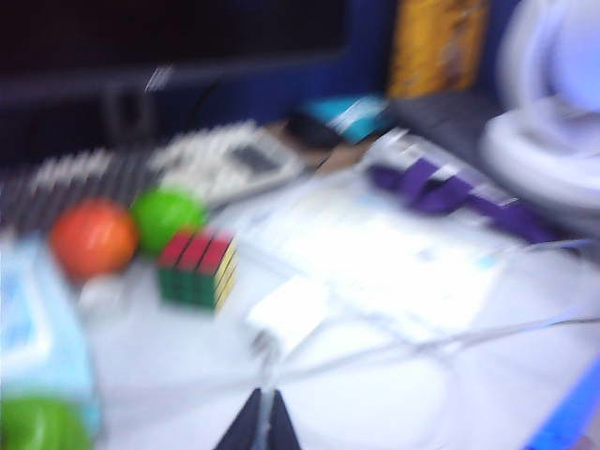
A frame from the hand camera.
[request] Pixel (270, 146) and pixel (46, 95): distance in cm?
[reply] Straight line: 30.1 cm.
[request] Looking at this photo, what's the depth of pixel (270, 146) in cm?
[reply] Approximately 63.7 cm.
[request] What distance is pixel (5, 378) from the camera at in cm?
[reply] 27.4 cm or so.
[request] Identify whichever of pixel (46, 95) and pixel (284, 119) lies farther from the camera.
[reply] Looks like pixel (284, 119).
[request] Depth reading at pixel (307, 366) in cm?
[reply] Roughly 36.0 cm.
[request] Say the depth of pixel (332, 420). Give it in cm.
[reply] Roughly 31.9 cm from the viewpoint.
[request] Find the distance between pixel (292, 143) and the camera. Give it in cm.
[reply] 71.6 cm or so.
